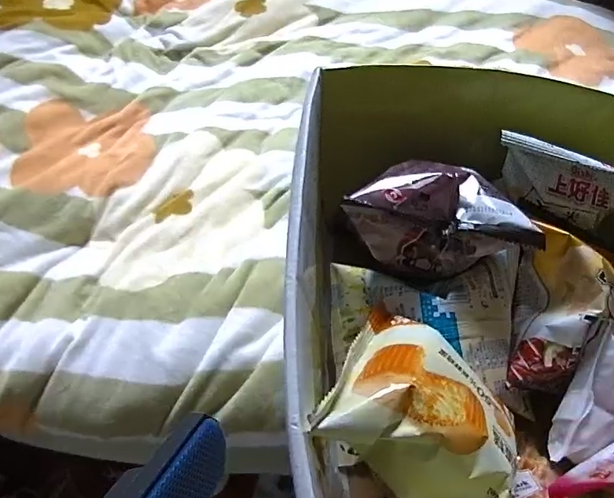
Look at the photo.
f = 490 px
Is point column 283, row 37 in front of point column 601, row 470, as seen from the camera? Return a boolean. false
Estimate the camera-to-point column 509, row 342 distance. Somewhere near 255 millimetres.
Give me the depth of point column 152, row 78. Its depth is about 824 millimetres.
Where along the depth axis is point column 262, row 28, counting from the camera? Depth: 890 millimetres.
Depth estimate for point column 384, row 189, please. It's about 261 millimetres away.
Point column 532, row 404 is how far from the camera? Depth: 243 millimetres.
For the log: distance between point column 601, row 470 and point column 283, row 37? Best guess: 892 millimetres.
